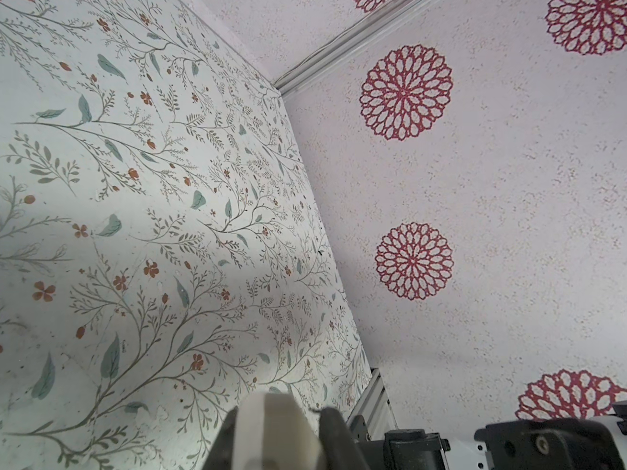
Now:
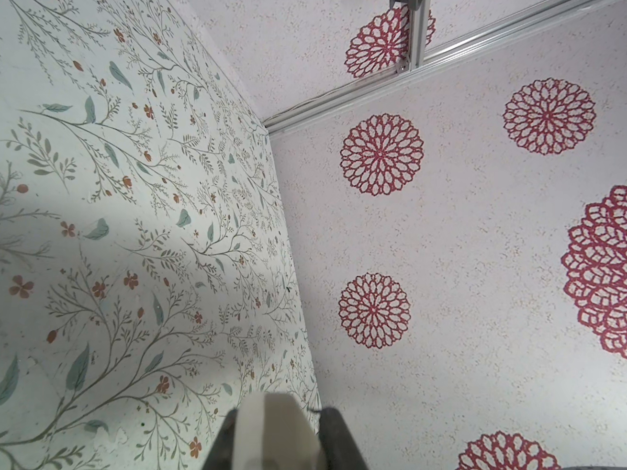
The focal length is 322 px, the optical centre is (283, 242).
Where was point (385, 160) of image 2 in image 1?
[410, 99]
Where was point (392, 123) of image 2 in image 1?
[413, 55]
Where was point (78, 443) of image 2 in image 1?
[121, 424]
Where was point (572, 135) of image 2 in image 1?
out of view
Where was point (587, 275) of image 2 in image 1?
out of view
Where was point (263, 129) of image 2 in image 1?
[274, 92]
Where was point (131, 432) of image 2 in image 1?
[171, 409]
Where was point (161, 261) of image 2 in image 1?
[179, 245]
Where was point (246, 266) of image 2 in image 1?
[271, 236]
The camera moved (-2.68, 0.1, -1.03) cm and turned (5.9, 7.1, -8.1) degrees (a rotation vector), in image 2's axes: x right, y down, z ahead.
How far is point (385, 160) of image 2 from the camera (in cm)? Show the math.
Same point in image 1: (410, 99)
Lens distortion: small, but non-square pixels can throw off triangulation
Estimated depth ≈ 83.0 cm
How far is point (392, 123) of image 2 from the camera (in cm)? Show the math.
Same point in image 1: (413, 55)
Lens distortion: small, but non-square pixels can throw off triangulation
Estimated depth ≈ 83.7 cm
